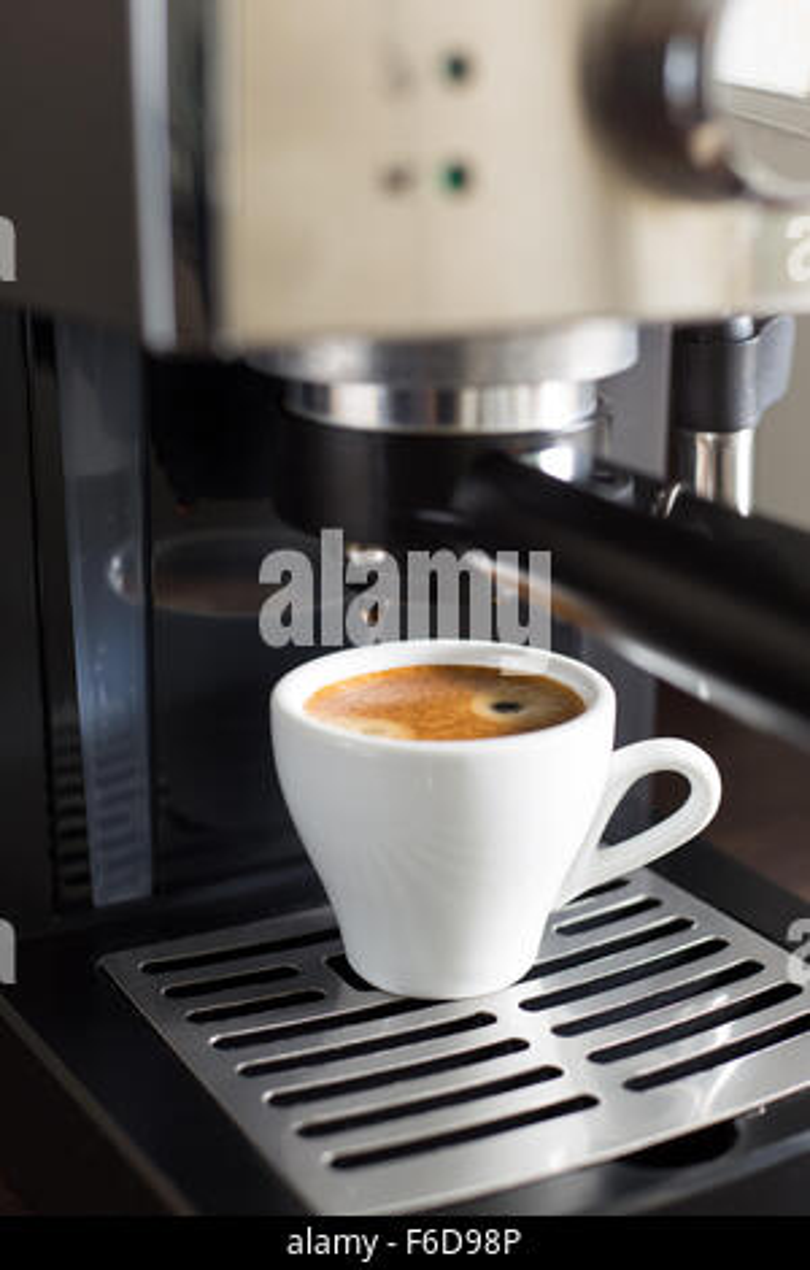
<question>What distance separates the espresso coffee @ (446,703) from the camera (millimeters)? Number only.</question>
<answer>544</answer>
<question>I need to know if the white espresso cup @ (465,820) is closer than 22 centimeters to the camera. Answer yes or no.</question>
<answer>no</answer>
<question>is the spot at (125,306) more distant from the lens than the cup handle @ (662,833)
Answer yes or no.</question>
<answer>no</answer>
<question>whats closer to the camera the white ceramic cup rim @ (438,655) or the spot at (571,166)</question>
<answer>spot at (571,166)</answer>
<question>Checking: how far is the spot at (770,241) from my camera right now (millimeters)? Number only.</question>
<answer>433</answer>
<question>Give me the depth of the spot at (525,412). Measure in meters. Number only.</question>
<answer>0.460</answer>
